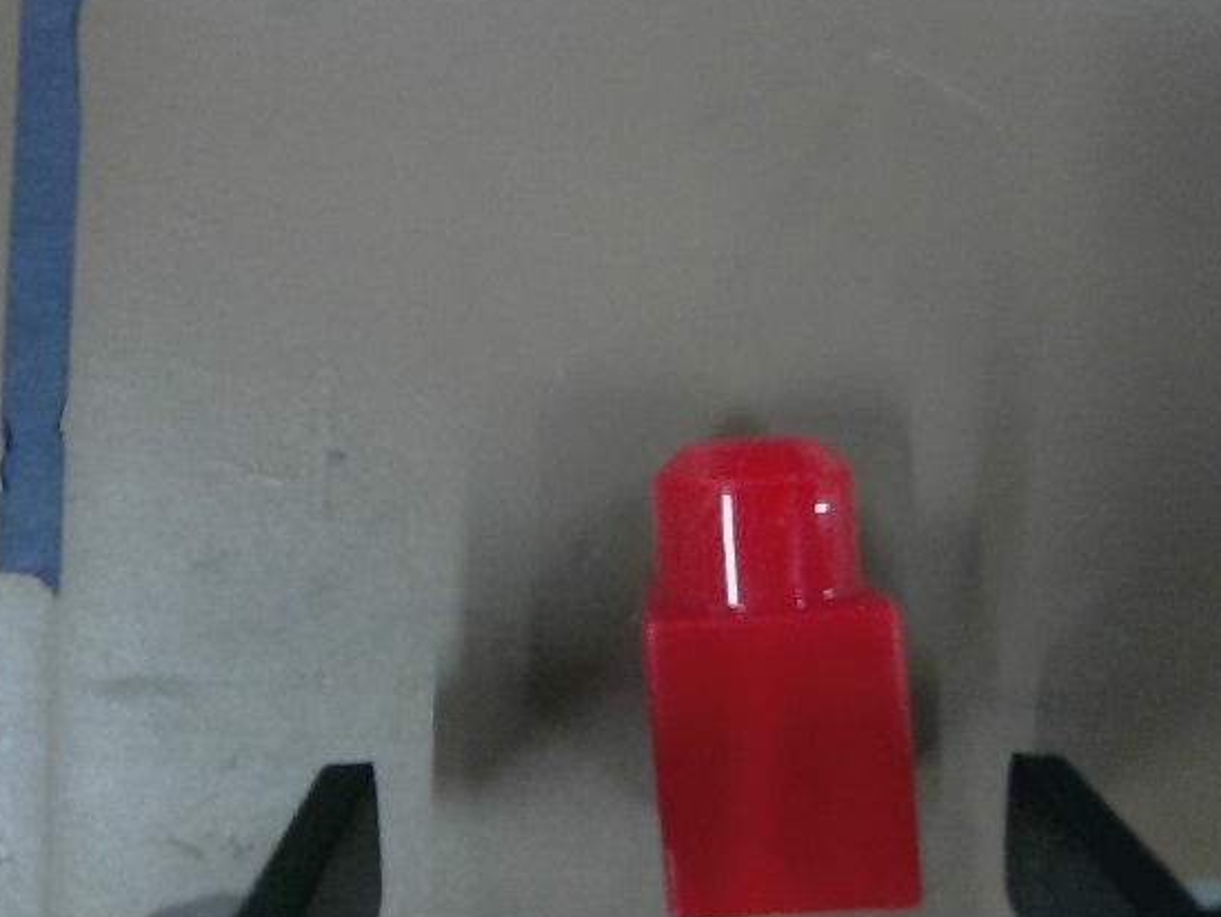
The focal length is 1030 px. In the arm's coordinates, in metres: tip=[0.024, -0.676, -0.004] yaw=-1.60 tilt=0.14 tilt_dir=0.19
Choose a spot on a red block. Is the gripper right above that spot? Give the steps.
Red block: at (775, 667)
Where the gripper would land: (686, 782)
Offset right in the image ≈ 0.010 m
Offset up in the image ≈ 0.025 m
Image right, in the arm's axes = (cos(yaw), sin(yaw)) = (cos(-1.60), sin(-1.60)) = (-0.029, -1.000)
Image up, in the arm's axes = (-sin(yaw), cos(yaw)) = (1.000, -0.029)
Move = offset right · image right + offset up · image up = 0.010 · (-0.029, -1.000) + 0.025 · (1.000, -0.029) = (0.025, -0.011) m
New position = tip + move = (0.024, -0.676) + (0.025, -0.011) = (0.049, -0.687) m
Distance to move = √(0.025² + (-0.011)²) = 0.027 m
Lined up (within 0.02 m)? 0.027 ≥ 0.02, so no
